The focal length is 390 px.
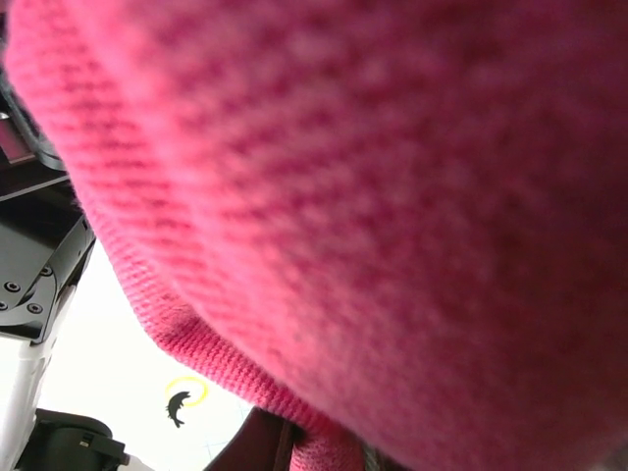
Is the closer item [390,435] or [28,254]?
[390,435]

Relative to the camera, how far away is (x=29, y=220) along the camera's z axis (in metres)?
0.163

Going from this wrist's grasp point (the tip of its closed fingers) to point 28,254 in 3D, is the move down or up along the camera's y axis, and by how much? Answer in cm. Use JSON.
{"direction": "up", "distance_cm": 2.7}

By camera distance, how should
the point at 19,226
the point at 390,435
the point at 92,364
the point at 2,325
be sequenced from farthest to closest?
the point at 92,364
the point at 2,325
the point at 19,226
the point at 390,435

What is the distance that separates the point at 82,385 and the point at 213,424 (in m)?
0.258

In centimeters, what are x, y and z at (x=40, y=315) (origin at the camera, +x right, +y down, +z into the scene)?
(-13.6, 3.9, 18.7)

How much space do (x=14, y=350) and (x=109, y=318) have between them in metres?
0.569

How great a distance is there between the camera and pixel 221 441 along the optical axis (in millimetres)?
755

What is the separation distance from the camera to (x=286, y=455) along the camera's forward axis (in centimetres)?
6.5

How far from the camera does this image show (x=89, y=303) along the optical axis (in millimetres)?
701

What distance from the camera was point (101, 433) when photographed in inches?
13.87

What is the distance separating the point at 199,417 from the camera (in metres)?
0.742

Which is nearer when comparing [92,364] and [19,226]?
[19,226]

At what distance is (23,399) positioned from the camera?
0.741 ft

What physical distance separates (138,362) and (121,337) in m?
0.059

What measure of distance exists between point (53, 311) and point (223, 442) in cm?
67.8

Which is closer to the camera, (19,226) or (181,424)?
(19,226)

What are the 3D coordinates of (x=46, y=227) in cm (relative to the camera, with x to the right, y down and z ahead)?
(-11.9, -0.4, 16.7)

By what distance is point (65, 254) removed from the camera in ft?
0.586

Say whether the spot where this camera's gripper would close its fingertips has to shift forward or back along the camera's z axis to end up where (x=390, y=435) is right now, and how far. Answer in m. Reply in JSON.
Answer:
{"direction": "back", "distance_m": 0.036}

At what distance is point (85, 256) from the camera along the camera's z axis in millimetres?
211

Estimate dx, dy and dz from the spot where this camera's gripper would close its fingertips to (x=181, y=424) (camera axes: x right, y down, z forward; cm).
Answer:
(-26.6, 32.7, 64.3)

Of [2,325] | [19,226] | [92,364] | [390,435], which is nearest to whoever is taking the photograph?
[390,435]

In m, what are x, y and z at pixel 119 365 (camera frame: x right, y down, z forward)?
(-0.377, 0.244, 0.725)

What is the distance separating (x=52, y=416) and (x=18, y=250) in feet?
0.850

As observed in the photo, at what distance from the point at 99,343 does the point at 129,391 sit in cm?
10.6

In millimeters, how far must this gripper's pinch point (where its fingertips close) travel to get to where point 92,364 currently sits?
787
